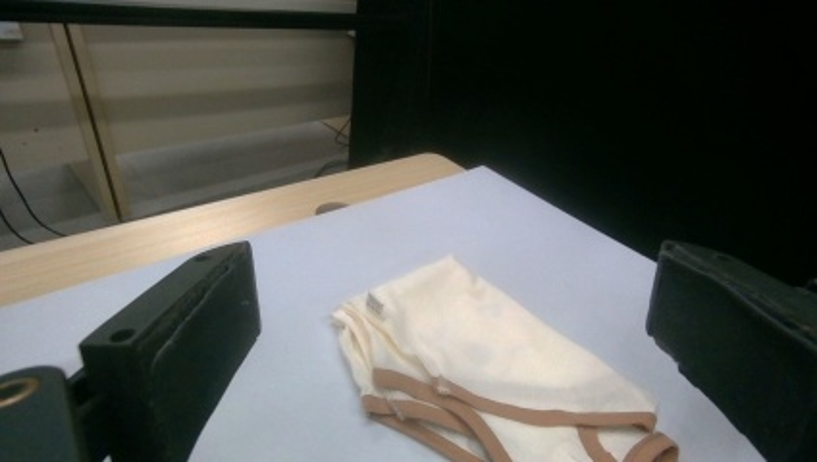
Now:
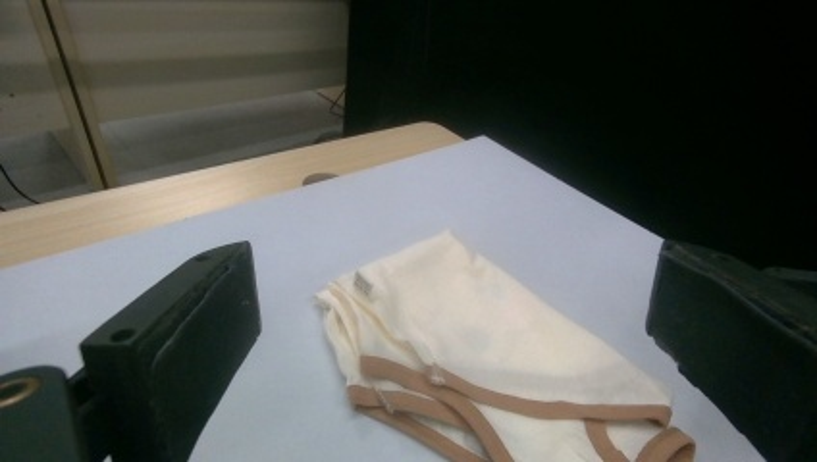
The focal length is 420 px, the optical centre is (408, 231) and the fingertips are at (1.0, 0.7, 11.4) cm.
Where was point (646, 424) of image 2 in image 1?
[633, 429]
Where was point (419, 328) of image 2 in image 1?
[425, 343]
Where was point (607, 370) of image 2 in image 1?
[598, 381]
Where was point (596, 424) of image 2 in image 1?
[588, 430]
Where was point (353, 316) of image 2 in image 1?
[366, 333]
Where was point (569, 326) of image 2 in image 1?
[563, 341]
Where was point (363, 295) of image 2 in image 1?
[374, 314]
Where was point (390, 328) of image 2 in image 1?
[399, 344]
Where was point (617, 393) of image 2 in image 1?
[607, 402]
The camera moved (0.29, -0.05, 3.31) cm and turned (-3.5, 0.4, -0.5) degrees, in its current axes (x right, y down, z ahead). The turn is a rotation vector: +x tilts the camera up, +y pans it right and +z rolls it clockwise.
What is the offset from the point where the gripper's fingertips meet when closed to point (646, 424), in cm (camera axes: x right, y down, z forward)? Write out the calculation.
Same point in image 1: (633, 429)
Lens distortion: small
With the camera's turn undone = (633, 429) rotated by (3.5, -0.4, 0.5) degrees = (622, 400)
Parallax in x = 622 − 646 = -24 px
Pixels from centre = 622 − 408 = 214 px
Depth = (focal length × move right − pixels from centre × move ahead) / parallax = (420 × 0.29 − 214 × 3.31) / (-24) = (121.8 − 708.34) / (-24) = -586.54 / (-24) = 24.4 cm
Right of the camera ≈ 14.0 cm
Down from the camera ≈ 11.4 cm
From the fingertips = (right, down, depth) − fingertips = (14.0, 11.4, 24.4) − (1.0, 0.7, 11.4) = (13.0, 10.7, 13.0) cm
Between the fingers? no
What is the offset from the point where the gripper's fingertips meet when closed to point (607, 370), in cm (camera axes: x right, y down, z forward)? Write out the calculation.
Same point in image 1: (598, 381)
Lens distortion: small
With the camera's turn undone = (598, 381) rotated by (3.5, -0.4, 0.5) degrees = (590, 354)
Parallax in x = 590 − 607 = -17 px
Pixels from centre = 590 − 408 = 182 px
Depth = (focal length × move right − pixels from centre × move ahead) / parallax = (420 × 0.29 − 182 × 3.31) / (-17) = (121.8 − 602.42) / (-17) = -480.62 / (-17) = 28.3 cm
Right of the camera ≈ 13.5 cm
Down from the camera ≈ 9.4 cm
From the fingertips = (right, down, depth) − fingertips = (13.5, 9.4, 28.3) − (1.0, 0.7, 11.4) = (12.5, 8.7, 16.9) cm
Between the fingers? no
